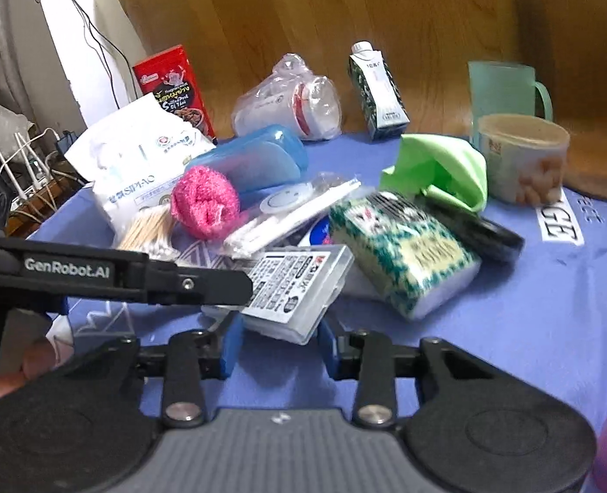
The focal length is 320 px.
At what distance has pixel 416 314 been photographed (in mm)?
140

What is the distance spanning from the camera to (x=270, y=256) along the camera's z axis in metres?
0.181

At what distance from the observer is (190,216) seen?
9.55 inches

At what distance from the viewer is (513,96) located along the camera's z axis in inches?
9.95

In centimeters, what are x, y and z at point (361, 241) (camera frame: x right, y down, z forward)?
(2.8, -0.2, 15.7)

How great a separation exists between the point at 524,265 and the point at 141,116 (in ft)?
1.369

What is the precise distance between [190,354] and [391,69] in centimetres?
45.2

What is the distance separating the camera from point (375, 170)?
30.7 cm

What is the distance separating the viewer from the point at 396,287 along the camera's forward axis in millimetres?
141

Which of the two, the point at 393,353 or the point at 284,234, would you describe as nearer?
the point at 393,353

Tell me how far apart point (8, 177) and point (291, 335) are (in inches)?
32.80

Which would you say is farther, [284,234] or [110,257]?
[284,234]

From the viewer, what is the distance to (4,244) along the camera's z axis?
0.089m

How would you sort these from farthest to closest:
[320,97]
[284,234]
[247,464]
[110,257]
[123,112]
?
[320,97] → [123,112] → [284,234] → [110,257] → [247,464]

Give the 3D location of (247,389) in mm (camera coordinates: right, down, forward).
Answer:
(-27, 70, 147)

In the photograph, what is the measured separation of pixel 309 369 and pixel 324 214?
0.108 m

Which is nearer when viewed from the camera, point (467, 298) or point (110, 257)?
point (110, 257)

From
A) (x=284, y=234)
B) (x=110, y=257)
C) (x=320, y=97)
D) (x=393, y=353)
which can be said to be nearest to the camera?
(x=393, y=353)

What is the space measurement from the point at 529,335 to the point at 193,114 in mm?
521

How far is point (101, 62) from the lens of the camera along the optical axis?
1.938 ft

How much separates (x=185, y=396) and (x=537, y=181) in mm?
252

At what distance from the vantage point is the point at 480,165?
0.593 ft

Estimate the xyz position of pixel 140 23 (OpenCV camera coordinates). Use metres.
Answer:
(-0.345, -0.487, 0.511)
